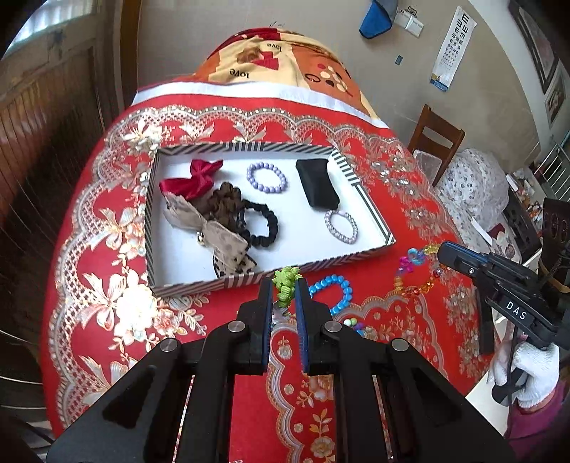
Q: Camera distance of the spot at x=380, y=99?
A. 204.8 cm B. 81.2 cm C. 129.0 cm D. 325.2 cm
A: B
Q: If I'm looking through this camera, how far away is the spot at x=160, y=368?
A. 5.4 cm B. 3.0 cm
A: A
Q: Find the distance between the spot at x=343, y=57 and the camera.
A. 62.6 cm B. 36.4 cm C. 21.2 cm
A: A
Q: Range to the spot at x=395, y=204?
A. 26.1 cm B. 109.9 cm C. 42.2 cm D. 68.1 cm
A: C
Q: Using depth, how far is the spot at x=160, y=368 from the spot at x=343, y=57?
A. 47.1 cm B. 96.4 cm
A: B
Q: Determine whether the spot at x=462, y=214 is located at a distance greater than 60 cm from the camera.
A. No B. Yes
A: B
